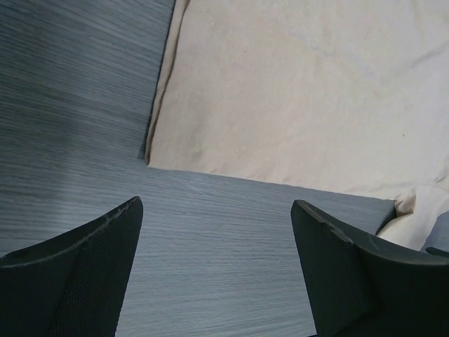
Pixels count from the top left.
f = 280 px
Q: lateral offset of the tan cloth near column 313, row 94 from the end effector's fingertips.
9.7cm to the right

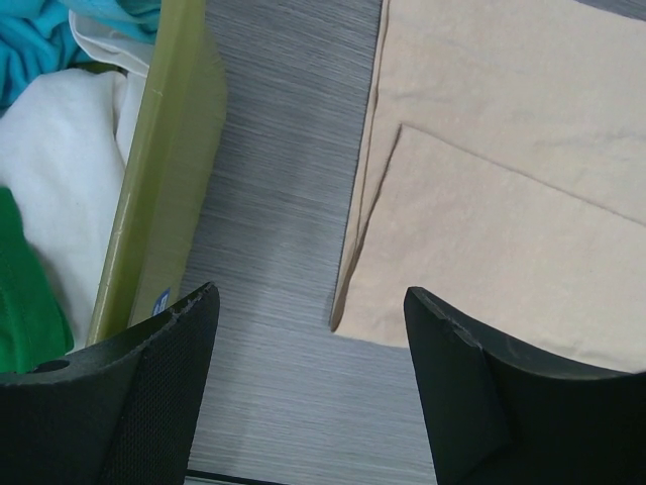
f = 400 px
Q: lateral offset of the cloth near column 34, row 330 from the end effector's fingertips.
13.3cm to the left

